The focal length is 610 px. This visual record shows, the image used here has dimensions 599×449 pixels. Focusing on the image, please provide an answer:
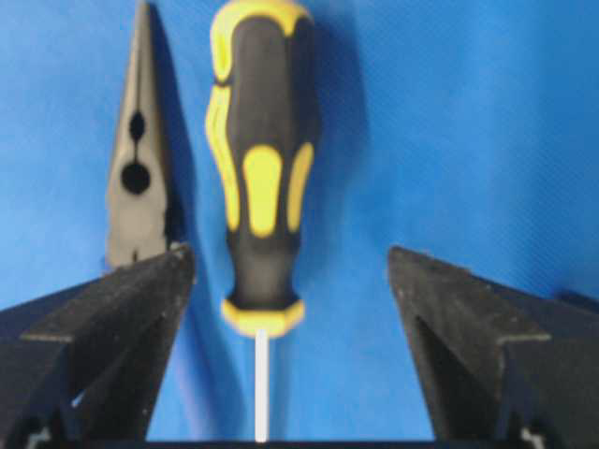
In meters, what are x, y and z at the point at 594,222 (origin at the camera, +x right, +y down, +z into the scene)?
(0.084, -0.003, 0.171)

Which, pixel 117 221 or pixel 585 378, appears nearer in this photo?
pixel 585 378

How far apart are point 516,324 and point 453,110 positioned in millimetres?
83

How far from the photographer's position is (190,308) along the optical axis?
18.4cm

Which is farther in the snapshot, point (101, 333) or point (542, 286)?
point (542, 286)

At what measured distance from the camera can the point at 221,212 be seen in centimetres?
17.7

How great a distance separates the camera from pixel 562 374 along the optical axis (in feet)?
0.266

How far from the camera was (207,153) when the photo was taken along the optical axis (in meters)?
0.172

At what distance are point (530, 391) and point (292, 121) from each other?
8.4cm

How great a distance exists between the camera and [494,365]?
0.097 meters

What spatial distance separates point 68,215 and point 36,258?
18 mm

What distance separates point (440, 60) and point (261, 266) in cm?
7.2

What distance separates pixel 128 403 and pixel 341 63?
3.98 inches

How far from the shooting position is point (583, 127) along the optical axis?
0.163m

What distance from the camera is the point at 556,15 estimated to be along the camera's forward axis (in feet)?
0.506

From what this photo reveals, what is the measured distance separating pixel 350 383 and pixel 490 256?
0.189 ft

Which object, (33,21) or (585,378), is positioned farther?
(33,21)

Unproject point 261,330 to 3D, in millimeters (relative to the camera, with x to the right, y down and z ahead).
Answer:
(-9, 26, 161)

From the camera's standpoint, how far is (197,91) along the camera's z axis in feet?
0.548

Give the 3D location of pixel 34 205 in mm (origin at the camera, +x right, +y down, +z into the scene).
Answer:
(-78, -8, 180)

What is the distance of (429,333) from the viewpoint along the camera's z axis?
132mm
